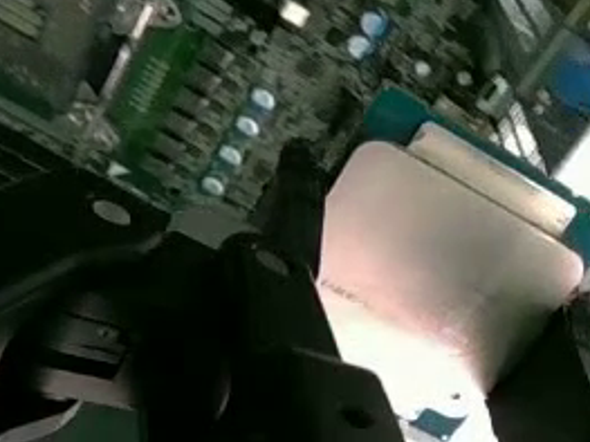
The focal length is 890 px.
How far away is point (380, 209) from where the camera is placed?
13.8cm

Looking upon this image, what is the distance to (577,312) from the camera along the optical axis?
14.2 centimetres

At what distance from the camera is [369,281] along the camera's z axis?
143 mm

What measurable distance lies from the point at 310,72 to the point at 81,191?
23.9cm

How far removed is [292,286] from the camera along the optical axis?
107mm

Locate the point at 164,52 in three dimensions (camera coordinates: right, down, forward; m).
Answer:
(-0.048, -0.061, 0.345)

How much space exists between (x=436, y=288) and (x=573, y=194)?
0.026 meters

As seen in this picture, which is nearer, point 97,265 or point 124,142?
point 97,265

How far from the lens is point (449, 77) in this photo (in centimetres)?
33.4

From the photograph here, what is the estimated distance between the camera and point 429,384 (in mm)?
151

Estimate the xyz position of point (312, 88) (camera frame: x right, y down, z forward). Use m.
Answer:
(0.007, -0.049, 0.345)

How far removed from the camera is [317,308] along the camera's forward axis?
105 mm

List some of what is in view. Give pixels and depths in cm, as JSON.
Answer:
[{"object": "cpu", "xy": [443, 261], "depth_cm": 14.0}]

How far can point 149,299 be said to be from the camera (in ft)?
0.343

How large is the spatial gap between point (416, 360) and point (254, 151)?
21.7cm

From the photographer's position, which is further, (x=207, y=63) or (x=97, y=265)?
(x=207, y=63)

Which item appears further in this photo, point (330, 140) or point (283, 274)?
point (330, 140)
